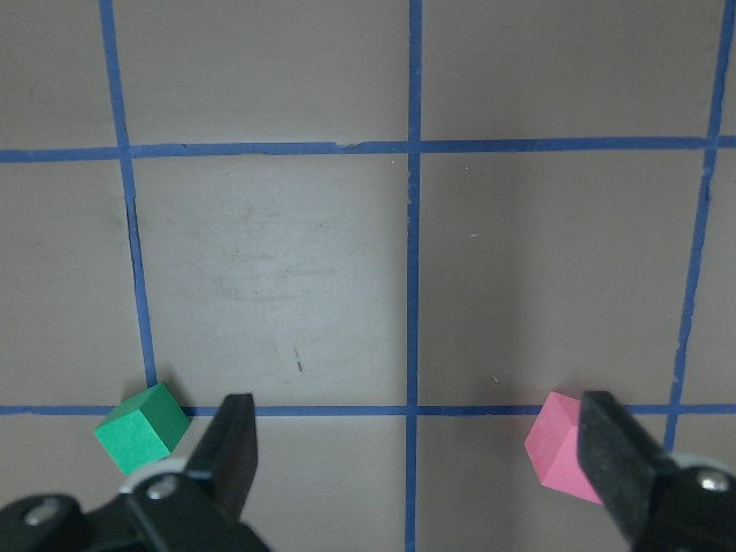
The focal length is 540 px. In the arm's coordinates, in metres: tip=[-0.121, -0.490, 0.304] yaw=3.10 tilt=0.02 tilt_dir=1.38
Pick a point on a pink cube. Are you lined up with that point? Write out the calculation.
Pink cube: pixel (550, 443)
Where the gripper would land: (400, 238)
Gap right in the image ≈ 0.124 m
Gap up in the image ≈ -0.170 m
Image right, in the arm's axes = (cos(yaw), sin(yaw)) = (cos(3.10), sin(3.10)) = (-0.999, 0.042)
Image up, in the arm's axes = (-sin(yaw), cos(yaw)) = (-0.042, -0.999)
Move = gap right × image right + gap up × image up = 0.124 × (-0.999, 0.042) + (-0.170) × (-0.042, -0.999) = (-0.117, 0.175) m
New position = tip + move = (-0.121, -0.490) + (-0.117, 0.175) = (-0.238, -0.315) m
Length of the move = √((-0.117)² + 0.175²) = 0.211 m
Lined up (within 0.02 m)? 0.211 ≥ 0.02, so no
